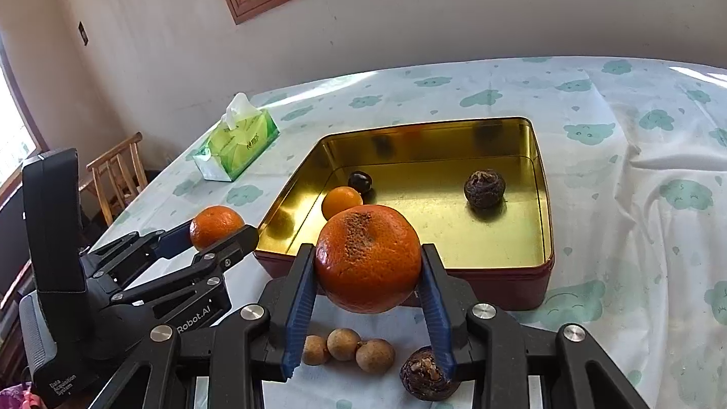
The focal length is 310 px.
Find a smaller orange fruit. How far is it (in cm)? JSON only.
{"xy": [339, 199], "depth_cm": 29.4}
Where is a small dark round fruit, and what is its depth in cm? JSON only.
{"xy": [483, 187], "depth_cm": 25.8}
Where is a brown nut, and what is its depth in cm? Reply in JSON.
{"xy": [375, 355], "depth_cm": 17.3}
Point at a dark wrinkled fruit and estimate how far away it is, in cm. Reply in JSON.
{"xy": [424, 381], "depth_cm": 15.0}
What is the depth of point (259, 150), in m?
0.50
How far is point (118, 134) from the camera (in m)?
2.21
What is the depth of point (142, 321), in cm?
10.2
